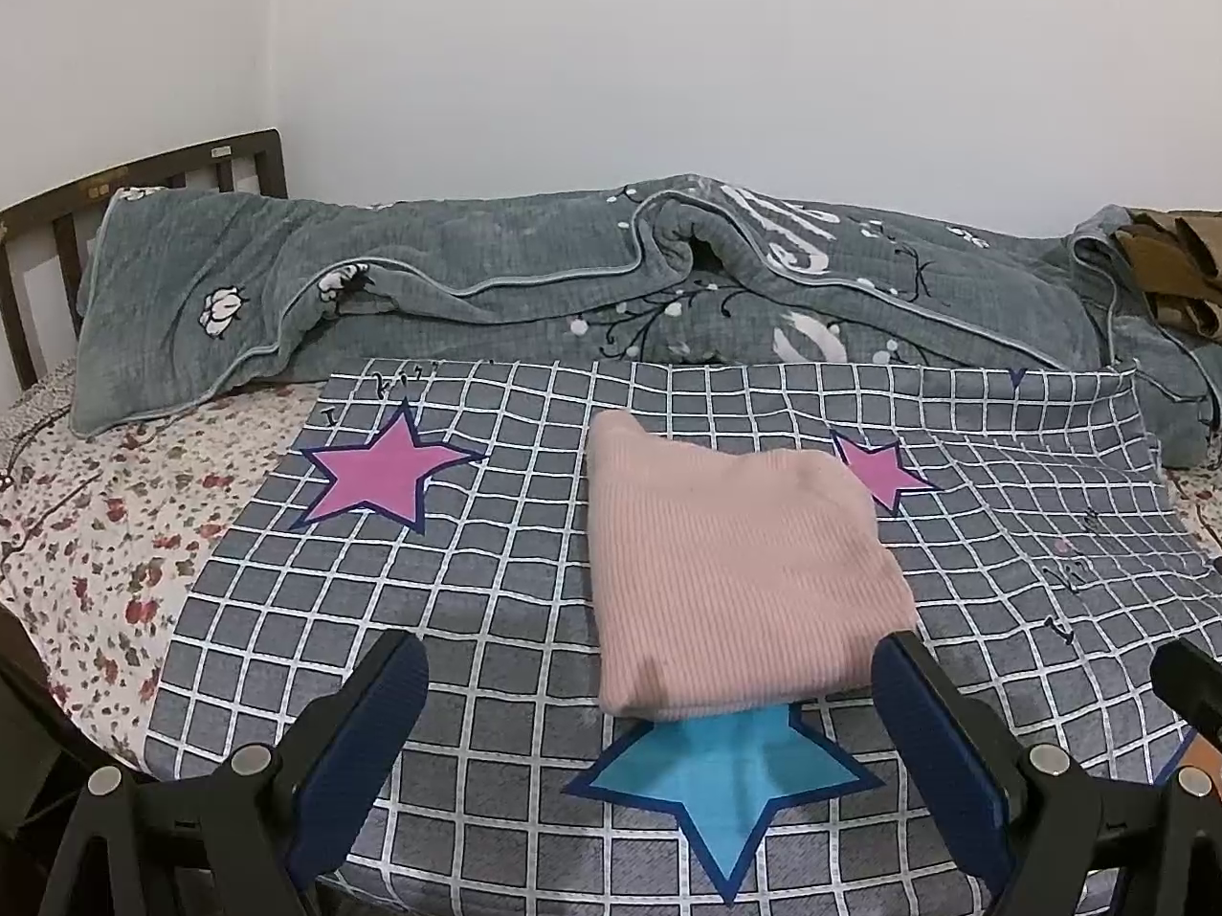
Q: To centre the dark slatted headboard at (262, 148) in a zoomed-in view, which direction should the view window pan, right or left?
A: Left
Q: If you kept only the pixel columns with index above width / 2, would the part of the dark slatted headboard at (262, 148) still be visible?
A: No
